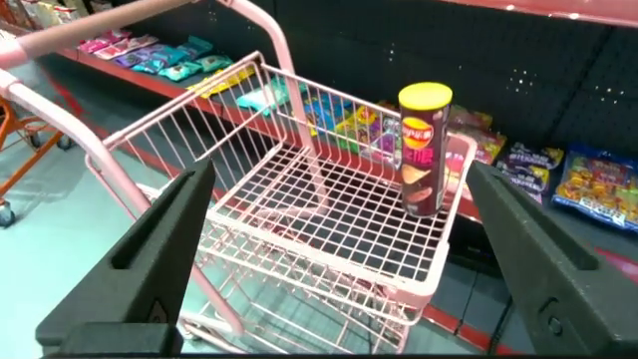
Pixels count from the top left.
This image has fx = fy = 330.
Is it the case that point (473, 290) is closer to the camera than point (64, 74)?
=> Yes
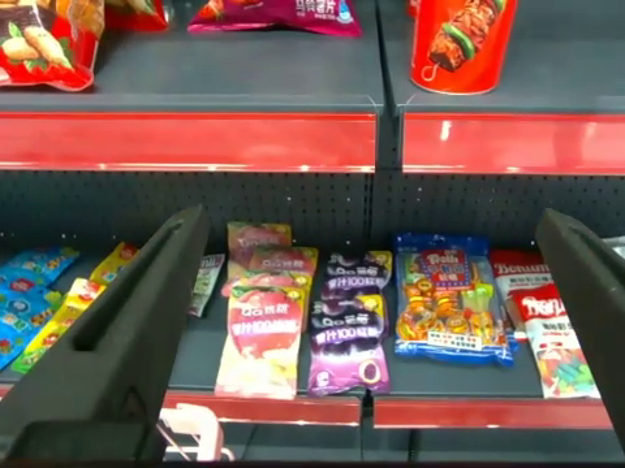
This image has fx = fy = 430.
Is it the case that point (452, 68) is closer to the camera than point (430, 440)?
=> Yes
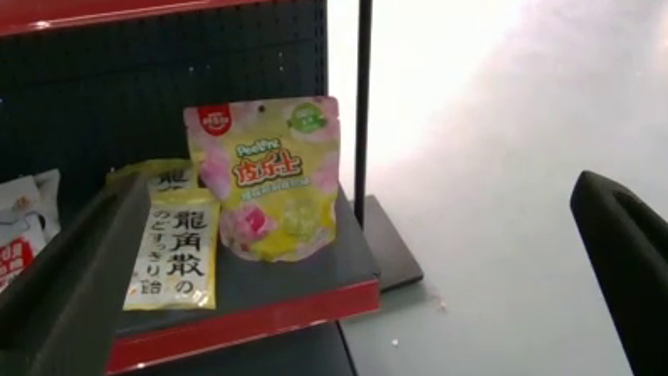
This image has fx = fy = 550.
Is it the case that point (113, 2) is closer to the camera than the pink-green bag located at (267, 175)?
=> Yes
